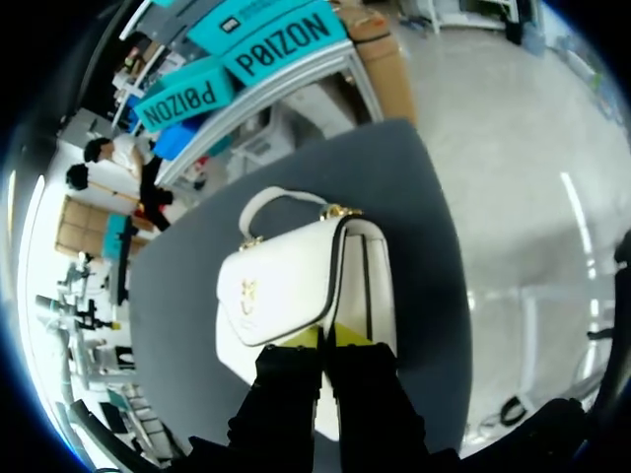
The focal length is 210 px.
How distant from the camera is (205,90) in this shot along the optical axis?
43.0 cm

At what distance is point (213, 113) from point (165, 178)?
1.354ft

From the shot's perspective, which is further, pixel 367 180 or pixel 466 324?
pixel 367 180

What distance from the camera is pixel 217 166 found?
180.9 cm

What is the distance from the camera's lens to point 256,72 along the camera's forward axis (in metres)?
0.455

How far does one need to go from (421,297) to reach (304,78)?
2.113 feet

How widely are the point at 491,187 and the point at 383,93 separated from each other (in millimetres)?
658

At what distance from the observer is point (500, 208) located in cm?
70.1

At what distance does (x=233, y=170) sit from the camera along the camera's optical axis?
146.9 cm

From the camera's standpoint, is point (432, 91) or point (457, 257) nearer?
point (457, 257)

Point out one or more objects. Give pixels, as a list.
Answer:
- white bag (286,286)

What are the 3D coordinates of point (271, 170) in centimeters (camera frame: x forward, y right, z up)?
(30.7, -8.6, 11.7)

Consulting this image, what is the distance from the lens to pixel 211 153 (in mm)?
1824

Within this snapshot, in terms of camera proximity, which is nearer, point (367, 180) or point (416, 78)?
point (367, 180)

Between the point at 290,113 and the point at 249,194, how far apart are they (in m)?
1.077

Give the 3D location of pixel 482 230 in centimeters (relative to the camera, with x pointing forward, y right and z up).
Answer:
(73.2, 68.6, 6.8)

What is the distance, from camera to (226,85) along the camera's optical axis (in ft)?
1.488

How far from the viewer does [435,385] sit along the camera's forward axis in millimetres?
147
